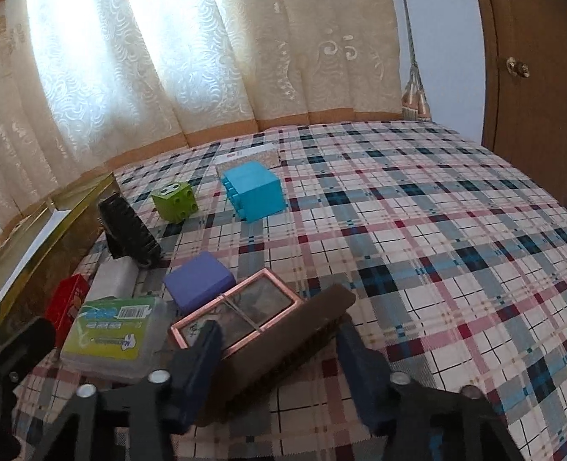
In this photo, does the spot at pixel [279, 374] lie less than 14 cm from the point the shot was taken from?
Yes.
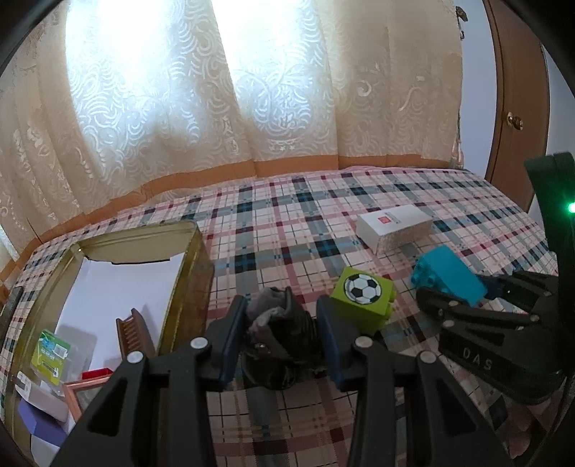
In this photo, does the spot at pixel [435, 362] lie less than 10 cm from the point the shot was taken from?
Yes.
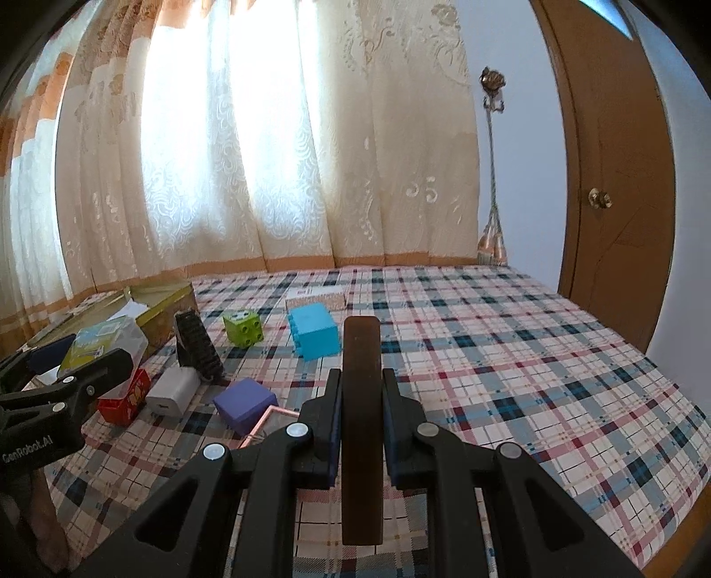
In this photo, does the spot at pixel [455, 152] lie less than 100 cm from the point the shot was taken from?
Yes.
